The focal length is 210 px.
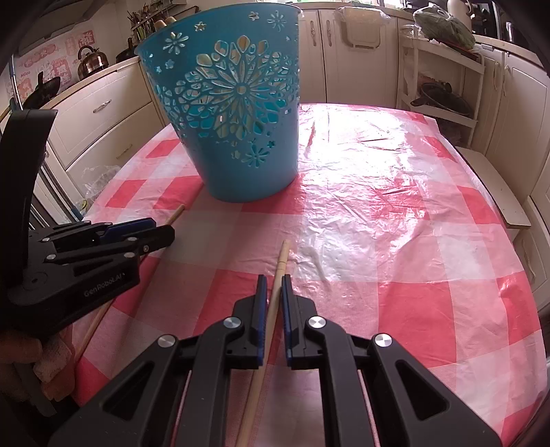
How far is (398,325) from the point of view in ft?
0.322

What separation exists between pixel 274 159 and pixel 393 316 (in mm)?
141

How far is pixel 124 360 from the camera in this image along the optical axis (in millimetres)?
101

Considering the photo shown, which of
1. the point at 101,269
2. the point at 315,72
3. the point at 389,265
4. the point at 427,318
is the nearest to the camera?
the point at 101,269

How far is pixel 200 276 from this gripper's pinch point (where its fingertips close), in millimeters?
56

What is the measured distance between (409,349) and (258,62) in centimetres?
18.9

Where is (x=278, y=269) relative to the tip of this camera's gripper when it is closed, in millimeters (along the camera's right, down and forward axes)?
(1, -11, 6)

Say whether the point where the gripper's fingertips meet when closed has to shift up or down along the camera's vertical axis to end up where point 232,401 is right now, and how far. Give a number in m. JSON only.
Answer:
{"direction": "down", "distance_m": 0.057}

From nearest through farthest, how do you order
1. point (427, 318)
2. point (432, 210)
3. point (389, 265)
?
point (427, 318)
point (389, 265)
point (432, 210)

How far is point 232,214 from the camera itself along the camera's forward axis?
0.592 feet

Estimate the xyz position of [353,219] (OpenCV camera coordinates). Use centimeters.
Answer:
(6.1, -0.8, 15.6)

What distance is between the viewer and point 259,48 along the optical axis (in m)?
0.091

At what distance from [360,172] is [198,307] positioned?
0.185 m

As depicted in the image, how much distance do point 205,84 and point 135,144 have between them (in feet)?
4.351

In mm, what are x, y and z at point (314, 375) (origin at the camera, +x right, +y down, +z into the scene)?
(21, 76, 91)

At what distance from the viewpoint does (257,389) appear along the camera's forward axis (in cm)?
8.9

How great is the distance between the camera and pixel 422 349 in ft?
0.273

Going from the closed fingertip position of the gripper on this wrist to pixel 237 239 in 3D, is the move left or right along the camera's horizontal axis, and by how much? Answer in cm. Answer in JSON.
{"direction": "left", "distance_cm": 3.0}

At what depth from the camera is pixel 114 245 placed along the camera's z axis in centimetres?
9.8

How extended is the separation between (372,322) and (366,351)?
0.045 m

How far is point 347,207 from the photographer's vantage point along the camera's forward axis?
0.165 m

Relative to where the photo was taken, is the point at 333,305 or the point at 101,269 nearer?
the point at 101,269

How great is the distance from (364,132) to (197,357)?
0.967 ft

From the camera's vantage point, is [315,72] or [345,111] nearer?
[345,111]

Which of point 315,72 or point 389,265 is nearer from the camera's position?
point 389,265

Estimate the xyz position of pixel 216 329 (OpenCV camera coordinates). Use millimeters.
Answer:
(-22, 38, 72)

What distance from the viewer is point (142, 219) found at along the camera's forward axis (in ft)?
0.537
